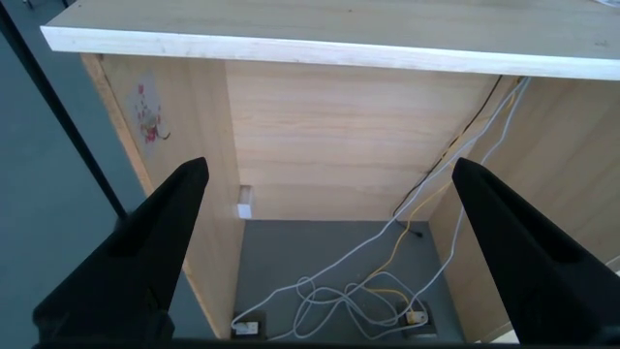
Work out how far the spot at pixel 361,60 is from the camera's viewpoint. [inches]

I'd say 10.2 inches.

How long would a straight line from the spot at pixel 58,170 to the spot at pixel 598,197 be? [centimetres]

Just about 166.2 centimetres.

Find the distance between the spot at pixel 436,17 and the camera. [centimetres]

It's 27.4 centimetres away.

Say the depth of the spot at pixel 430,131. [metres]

About 0.930 metres.

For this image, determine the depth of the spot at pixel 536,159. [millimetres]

Looks like 755 millimetres.

